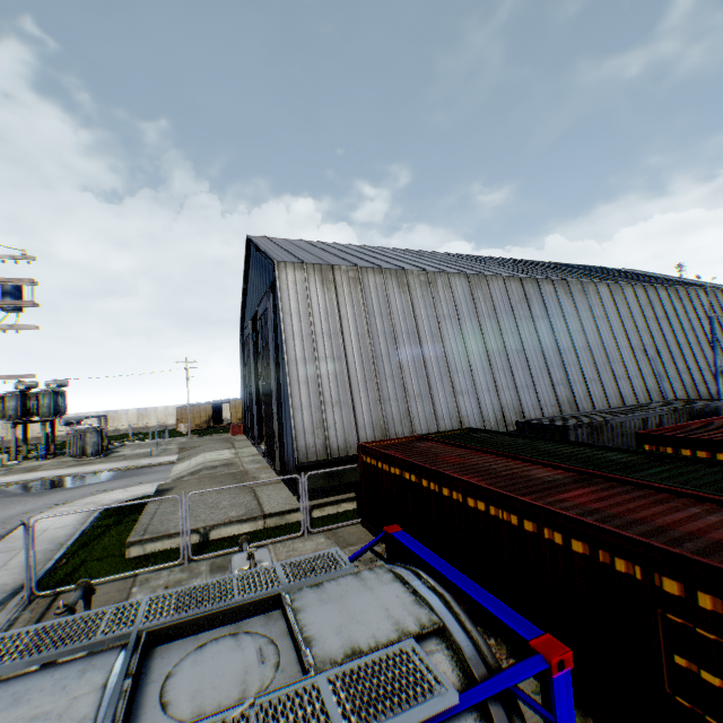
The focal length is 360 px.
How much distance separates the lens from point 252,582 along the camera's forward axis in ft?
14.1

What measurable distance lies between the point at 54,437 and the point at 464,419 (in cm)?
3985

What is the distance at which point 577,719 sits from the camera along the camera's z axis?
17.7 feet

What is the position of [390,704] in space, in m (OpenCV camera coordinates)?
(0.20, 2.43, 2.56)

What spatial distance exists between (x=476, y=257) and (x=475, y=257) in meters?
0.26

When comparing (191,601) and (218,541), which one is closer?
(191,601)

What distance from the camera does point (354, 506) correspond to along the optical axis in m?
15.1

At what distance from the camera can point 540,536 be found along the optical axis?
237 inches

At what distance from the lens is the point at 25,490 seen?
2303cm

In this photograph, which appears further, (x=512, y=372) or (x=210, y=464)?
(x=210, y=464)

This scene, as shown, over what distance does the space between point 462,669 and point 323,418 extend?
13.2 m

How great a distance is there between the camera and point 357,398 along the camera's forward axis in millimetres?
17031

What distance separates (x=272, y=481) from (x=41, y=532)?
30.7ft

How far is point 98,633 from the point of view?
11.7ft

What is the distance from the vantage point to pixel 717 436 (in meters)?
10.8

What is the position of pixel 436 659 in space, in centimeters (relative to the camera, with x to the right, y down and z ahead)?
(65, 259, 314)

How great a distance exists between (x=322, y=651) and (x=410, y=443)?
10.3 meters

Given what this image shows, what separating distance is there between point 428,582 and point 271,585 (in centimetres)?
181

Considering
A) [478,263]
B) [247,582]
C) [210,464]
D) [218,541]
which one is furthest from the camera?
[478,263]

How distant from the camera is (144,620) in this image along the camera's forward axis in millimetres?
3707

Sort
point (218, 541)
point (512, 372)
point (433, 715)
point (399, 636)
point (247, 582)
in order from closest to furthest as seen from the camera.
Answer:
point (433, 715) < point (399, 636) < point (247, 582) < point (218, 541) < point (512, 372)

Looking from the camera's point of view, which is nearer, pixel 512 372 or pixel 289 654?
pixel 289 654

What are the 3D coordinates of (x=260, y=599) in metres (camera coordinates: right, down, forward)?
(-1.11, 2.62, 3.98)
